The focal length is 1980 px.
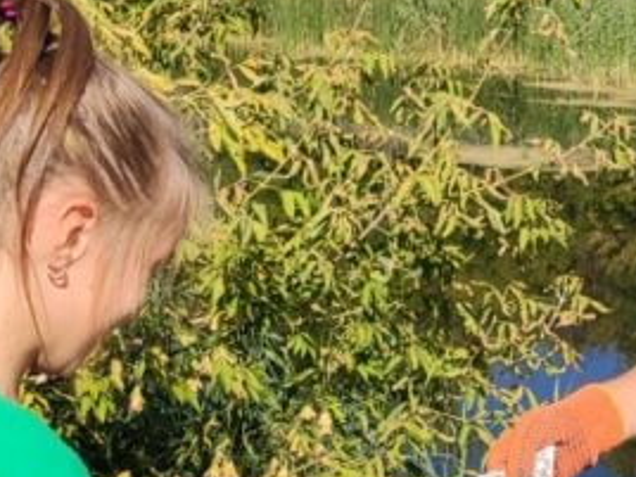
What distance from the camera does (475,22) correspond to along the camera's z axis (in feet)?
48.2

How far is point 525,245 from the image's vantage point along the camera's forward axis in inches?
159

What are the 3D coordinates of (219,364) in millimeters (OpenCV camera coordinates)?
(-177, 231, 3721)

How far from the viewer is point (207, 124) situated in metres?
3.65

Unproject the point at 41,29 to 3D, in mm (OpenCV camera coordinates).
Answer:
(-200, -154, 1536)

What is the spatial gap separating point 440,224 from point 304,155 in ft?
1.14

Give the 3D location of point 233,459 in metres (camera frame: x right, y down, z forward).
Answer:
(-0.20, 0.53, 4.82)

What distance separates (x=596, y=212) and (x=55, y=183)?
8.75 metres

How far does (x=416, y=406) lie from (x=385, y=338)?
0.55ft

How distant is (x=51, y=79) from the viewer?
1521 mm

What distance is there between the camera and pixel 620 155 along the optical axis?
4.20 m

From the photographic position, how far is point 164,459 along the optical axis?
4.99 m

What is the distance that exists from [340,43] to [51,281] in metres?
2.71

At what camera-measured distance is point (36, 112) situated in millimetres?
1514

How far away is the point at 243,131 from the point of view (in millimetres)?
3526

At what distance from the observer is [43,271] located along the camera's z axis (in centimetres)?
155

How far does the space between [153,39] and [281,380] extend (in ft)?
3.11

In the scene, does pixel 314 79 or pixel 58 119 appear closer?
pixel 58 119

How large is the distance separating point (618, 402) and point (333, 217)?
1.72m
